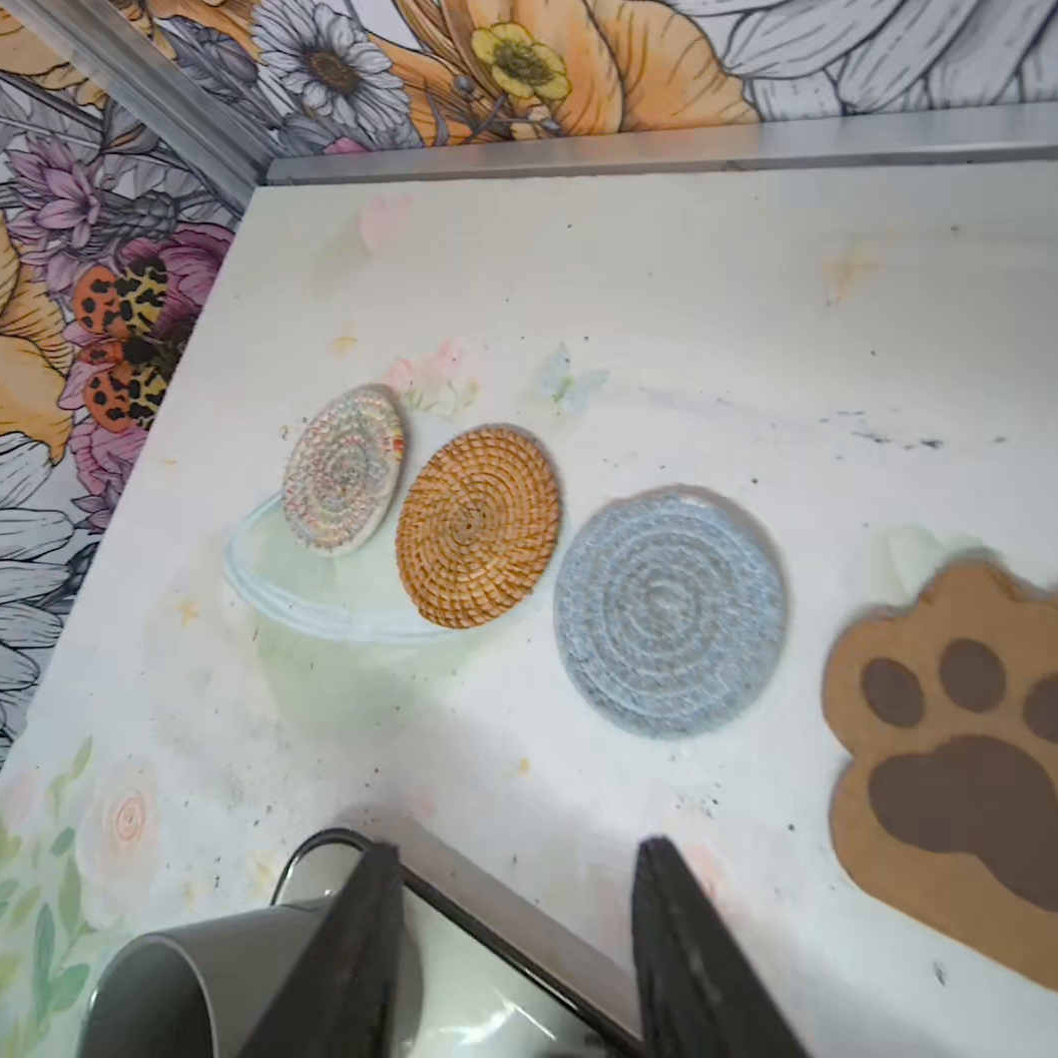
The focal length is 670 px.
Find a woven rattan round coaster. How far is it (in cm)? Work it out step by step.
Location: (477, 534)
Edge pixels: (456, 627), (500, 427)
Apparent size = √((500 − 456)² + (627 − 427)²) = 205 px
True size ≈ 10.8 cm
Depth = focal length × true size / apparent size = 670 × 10.8 / 205 = 35.3 cm
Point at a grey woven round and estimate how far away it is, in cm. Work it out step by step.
Location: (670, 600)
Edge pixels: (559, 645), (780, 582)
Apparent size = √((780 − 559)² + (645 − 582)²) = 230 px
True size ≈ 10.5 cm
Depth = focal length × true size / apparent size = 670 × 10.5 / 230 = 30.6 cm
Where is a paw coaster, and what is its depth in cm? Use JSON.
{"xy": [1038, 784], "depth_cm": 22.5}
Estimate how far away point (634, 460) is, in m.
0.344
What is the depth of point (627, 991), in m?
0.274
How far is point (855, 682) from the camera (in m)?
0.260
